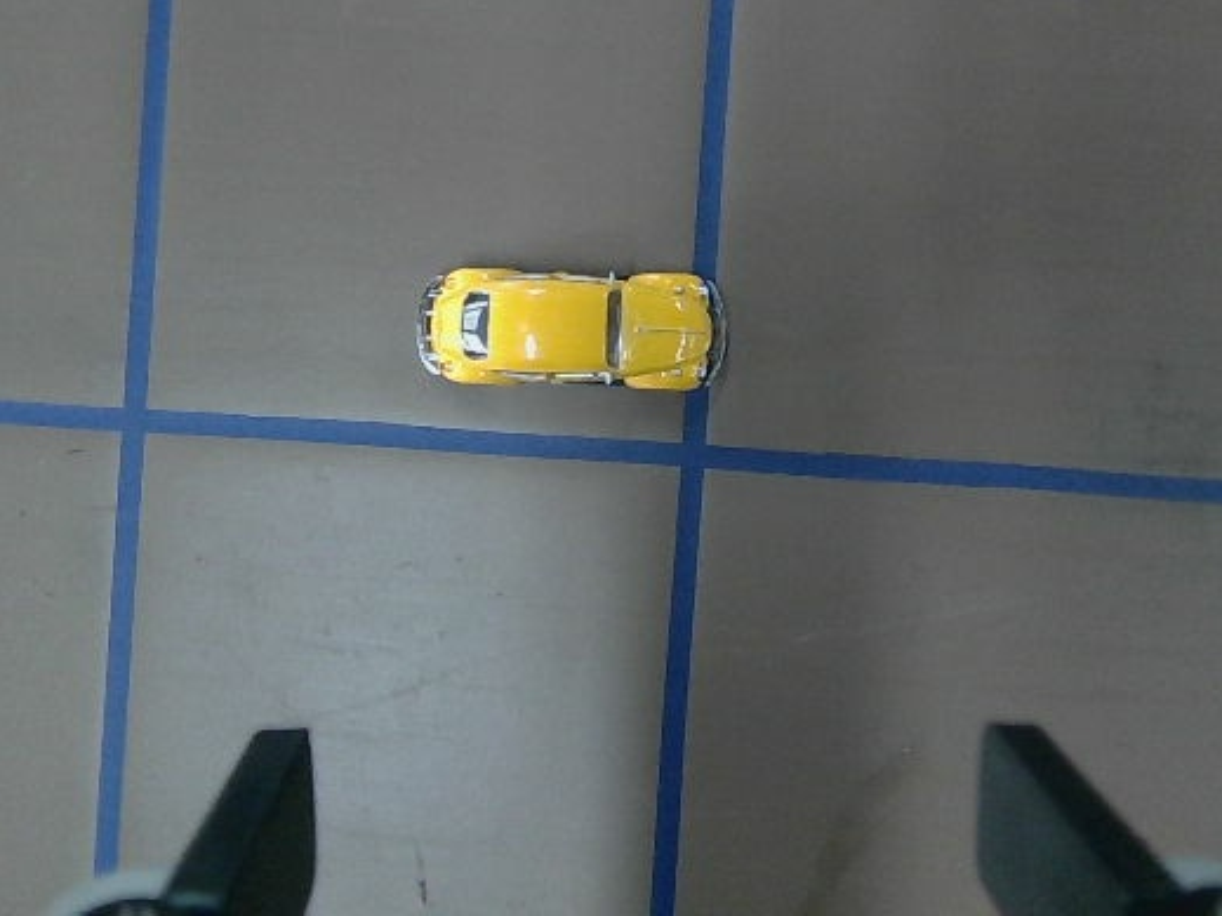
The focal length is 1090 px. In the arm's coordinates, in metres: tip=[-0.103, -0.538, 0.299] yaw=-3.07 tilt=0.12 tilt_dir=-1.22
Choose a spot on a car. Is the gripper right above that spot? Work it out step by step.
Car: at (493, 326)
Going straight down, the gripper lands at: (622, 492)
Error right in the image ~ -0.050 m
Error up in the image ~ 0.070 m
Image right, in the arm's axes = (cos(yaw), sin(yaw)) = (cos(-3.07), sin(-3.07)) = (-0.997, -0.072)
Image up, in the arm's axes = (-sin(yaw), cos(yaw)) = (0.072, -0.997)
Move = error right * image right + error up * image up = -0.050 * (-0.997, -0.072) + 0.070 * (0.072, -0.997) = (0.055, -0.066) m
Goal = tip + move = (-0.103, -0.538) + (0.055, -0.066) = (-0.048, -0.604) m
Length of the move = sqrt(0.055**2 + (-0.066)**2) = 0.086 m
Lined up (within 0.02 m)? 0.086 >= 0.02, so no
